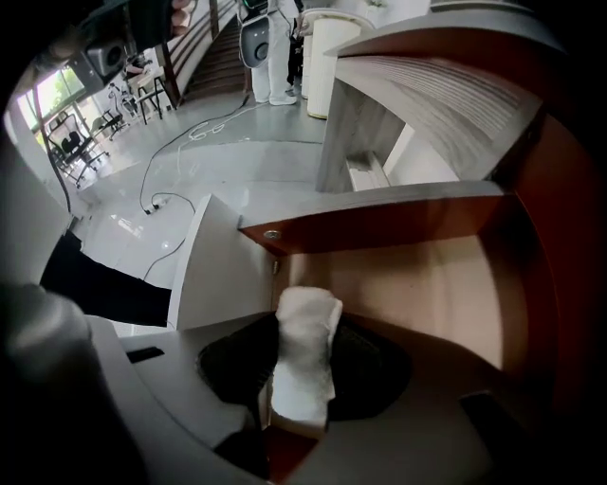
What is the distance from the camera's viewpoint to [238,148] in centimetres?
135.5

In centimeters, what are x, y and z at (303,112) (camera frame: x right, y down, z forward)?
(1.6, -201.7, 182.4)

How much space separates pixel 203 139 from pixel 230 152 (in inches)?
19.22

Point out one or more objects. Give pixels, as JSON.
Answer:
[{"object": "open desk drawer", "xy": [417, 283]}]

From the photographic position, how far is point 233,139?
53.09 inches

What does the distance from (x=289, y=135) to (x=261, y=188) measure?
70.5 cm

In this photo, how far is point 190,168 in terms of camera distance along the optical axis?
1.470 meters

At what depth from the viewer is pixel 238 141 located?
1327 millimetres

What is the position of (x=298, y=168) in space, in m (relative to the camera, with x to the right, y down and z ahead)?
(-0.056, -0.859, 1.606)

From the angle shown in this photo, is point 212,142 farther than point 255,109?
No

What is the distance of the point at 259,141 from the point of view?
133.2 cm

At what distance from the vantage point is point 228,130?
1.456 m

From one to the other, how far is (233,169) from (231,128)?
23.22 inches

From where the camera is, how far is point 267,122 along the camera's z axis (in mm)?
1570

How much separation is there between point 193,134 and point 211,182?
2.502ft

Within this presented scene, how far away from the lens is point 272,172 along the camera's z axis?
1.660 m
